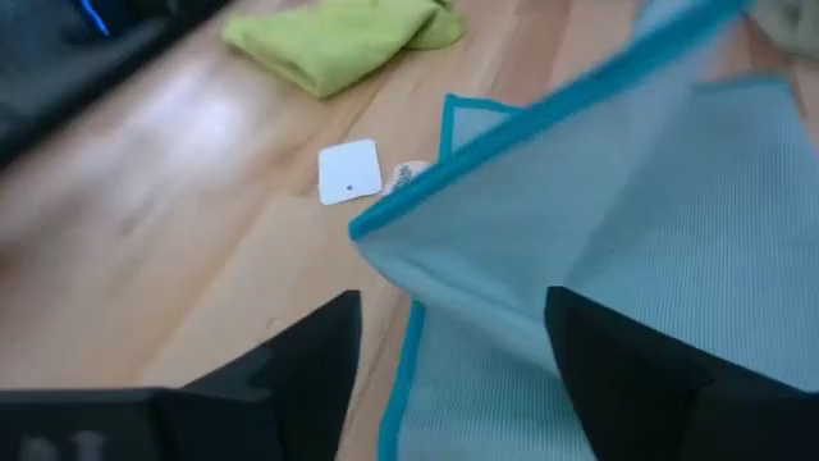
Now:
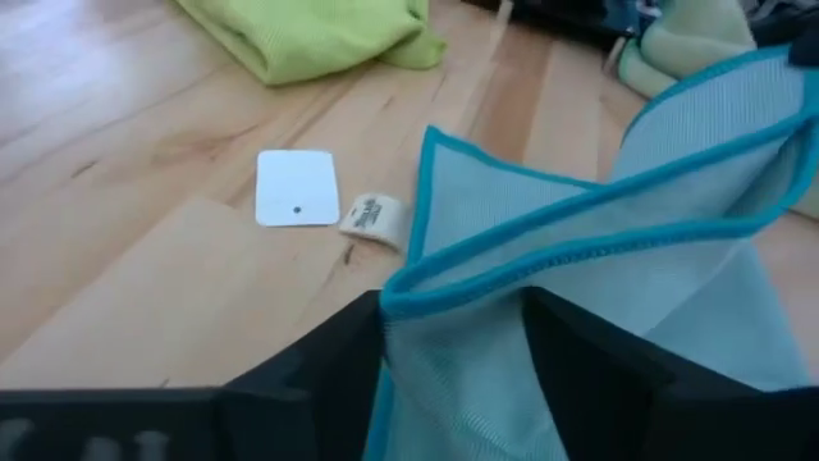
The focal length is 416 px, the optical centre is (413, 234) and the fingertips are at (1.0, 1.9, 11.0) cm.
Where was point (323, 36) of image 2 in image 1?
[353, 45]
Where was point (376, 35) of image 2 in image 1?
[398, 28]
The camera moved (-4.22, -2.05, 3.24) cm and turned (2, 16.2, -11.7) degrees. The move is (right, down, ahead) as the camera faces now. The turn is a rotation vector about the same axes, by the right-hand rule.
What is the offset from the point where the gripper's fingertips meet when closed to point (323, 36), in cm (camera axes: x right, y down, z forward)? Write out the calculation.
Same point in image 1: (353, 45)
Lens distortion: small
Corrected for the turn = (353, 45) rotated by (-2, -16.2, 11.7) degrees = (269, 29)
Disparity in x = 269 - 323 = -54 px
Pixels from centre = 269 - 413 = -144 px
Depth = (focal length * move right - pixels from centre * move ahead) / disparity = (416 * (-4.22) - (-144) * 3.24) / (-54) = (-1755.52 - (-466.56)) / (-54) = -1288.96 / (-54) = 23.9 cm
Right of the camera = (x - centre x) * depth / focal length = (323 - 413) * 23.9 / 416 = -5.2 cm
Down from the camera = (y - centre y) * depth / focal length = (36 - 234) * 23.9 / 416 = -11.4 cm
Offset = (right, down, depth) - fingertips = (-5.2, -11.4, 23.9) - (1.0, 1.9, 11.0) = (-6.2, -13.3, 12.9) cm
Would closing now pinch that exact spot? no
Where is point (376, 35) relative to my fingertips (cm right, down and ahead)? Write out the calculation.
Same point in image 1: (398, 28)
Lens distortion: small
Corrected for the turn = (398, 28) rotated by (-2, -16.2, 11.7) degrees = (321, 28)
Disparity in x = 321 - 376 = -55 px
Pixels from centre = 321 - 413 = -92 px
Depth = (focal length * move right - pixels from centre * move ahead) / disparity = (416 * (-4.22) - (-92) * 3.24) / (-55) = (-1755.52 - (-298.08)) / (-55) = -1457.44 / (-55) = 26.5 cm
Right of the camera = (x - centre x) * depth / focal length = (376 - 413) * 26.5 / 416 = -2.4 cm
Down from the camera = (y - centre y) * depth / focal length = (35 - 234) * 26.5 / 416 = -12.7 cm
Offset = (right, down, depth) - fingertips = (-2.4, -12.7, 26.5) - (1.0, 1.9, 11.0) = (-3.4, -14.6, 15.5) cm
Would closing now pinch that exact spot? no
